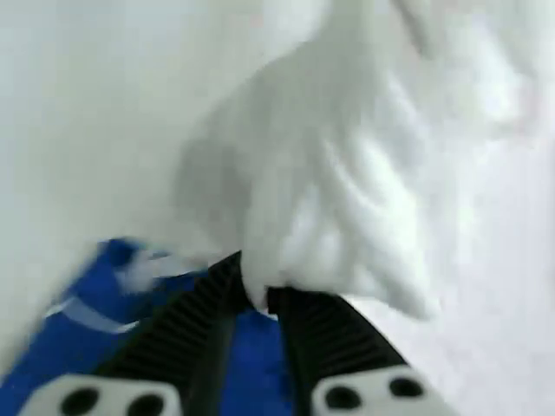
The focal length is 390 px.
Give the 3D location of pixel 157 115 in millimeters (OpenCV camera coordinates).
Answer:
(-67, -51, 218)

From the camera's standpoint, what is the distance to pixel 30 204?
23.3cm

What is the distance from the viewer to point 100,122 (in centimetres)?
22.4

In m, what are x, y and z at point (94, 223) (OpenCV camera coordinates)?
(-0.102, 0.009, 0.220)

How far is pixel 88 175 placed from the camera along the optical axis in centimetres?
22.0

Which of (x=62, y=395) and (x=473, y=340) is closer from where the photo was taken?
(x=62, y=395)

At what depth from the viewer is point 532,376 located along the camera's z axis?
192 millimetres

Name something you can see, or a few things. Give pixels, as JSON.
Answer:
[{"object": "white shirt", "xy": [347, 191]}, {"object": "blue shirt", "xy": [78, 325]}]

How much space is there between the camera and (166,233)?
0.21 meters

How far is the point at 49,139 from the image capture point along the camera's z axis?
0.23 metres

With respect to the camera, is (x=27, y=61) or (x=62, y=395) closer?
(x=62, y=395)

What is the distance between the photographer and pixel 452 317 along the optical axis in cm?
19.6

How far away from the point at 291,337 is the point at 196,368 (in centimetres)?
2.3

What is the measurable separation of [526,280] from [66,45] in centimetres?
27.6

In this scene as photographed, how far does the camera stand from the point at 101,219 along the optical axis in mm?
219

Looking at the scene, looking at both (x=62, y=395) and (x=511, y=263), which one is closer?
(x=62, y=395)

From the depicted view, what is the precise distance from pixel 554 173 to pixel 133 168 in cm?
21.3

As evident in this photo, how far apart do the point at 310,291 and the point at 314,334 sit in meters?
0.02
